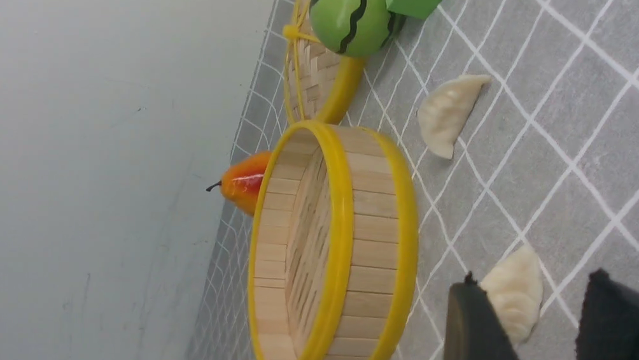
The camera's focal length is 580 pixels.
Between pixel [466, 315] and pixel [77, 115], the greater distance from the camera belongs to pixel [77, 115].
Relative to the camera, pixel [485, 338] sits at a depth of 0.091 m.
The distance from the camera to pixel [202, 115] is 0.869 m.
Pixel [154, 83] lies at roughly 0.826 m from the camera.
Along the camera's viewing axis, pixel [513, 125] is 0.333 m out.
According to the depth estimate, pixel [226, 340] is 0.864 m from the camera.
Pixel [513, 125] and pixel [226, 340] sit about 0.647 m from each other.
